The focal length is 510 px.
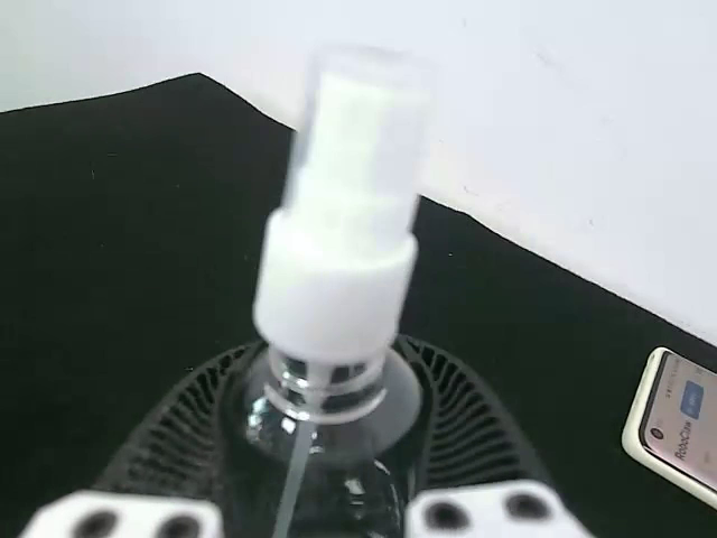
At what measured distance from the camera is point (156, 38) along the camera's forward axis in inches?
19.52

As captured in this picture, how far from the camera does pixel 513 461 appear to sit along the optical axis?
86mm

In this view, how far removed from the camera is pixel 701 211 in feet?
0.939

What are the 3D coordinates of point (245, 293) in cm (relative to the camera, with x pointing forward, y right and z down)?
(24.4, -5.1, 1.4)

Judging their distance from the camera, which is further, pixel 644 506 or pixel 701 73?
pixel 701 73

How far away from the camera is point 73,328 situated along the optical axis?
21.0 centimetres

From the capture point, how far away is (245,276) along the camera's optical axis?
25.3 centimetres

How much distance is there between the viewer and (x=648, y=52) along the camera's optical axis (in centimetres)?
27.8

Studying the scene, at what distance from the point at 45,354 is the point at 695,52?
13.35 inches

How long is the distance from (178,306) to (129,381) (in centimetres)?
4.3

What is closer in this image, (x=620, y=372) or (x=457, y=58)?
(x=620, y=372)

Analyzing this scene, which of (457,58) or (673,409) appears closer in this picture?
(673,409)

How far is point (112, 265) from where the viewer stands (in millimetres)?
243

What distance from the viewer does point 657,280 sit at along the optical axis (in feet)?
1.013

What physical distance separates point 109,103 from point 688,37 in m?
0.367

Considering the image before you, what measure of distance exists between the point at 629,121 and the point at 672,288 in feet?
0.335

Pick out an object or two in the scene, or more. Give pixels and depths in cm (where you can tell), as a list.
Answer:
- clear bottle [336, 415]
- phone [678, 415]: 21.6 cm

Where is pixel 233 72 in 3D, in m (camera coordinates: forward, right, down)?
(0.456, -0.106, -0.170)
